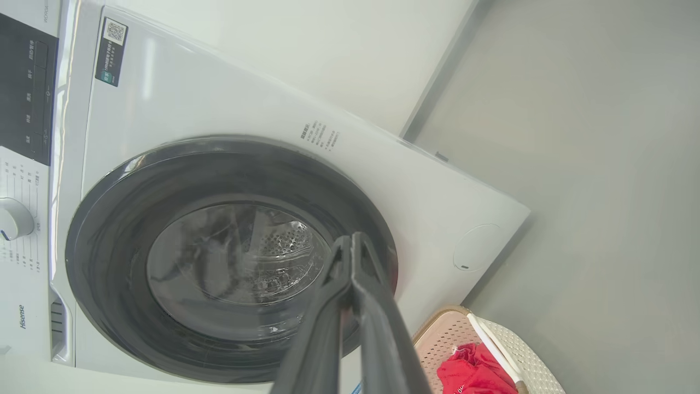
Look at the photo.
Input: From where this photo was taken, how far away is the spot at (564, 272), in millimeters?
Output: About 434 millimeters.
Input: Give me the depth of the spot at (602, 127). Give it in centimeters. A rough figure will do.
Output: 41 centimeters, roughly.
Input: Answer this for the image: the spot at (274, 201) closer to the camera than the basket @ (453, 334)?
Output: Yes.
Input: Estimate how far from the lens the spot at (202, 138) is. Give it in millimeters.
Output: Roughly 290 millimeters.
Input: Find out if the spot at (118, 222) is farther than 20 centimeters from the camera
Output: Yes.
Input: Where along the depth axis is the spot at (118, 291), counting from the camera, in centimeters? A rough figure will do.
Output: The camera is 37 centimeters from the spot at (118, 291).
